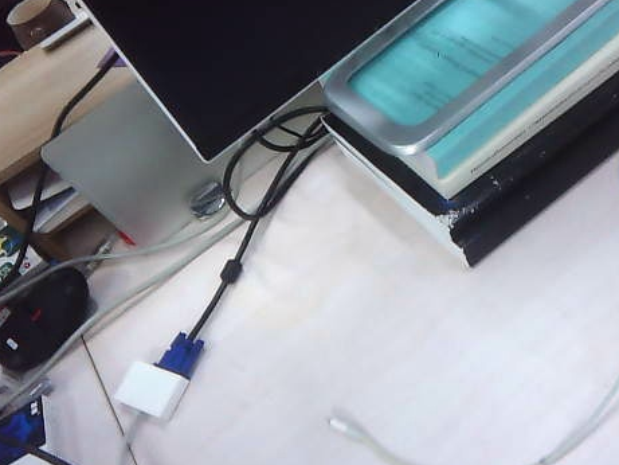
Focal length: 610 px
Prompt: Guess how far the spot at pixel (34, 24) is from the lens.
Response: The spot at pixel (34, 24) sits about 974 mm away.

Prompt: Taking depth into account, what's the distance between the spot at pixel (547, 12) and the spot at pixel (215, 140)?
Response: Roughly 309 mm in a straight line.

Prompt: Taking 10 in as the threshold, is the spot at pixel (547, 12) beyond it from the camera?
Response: yes

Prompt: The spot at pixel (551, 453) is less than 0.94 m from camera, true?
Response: yes

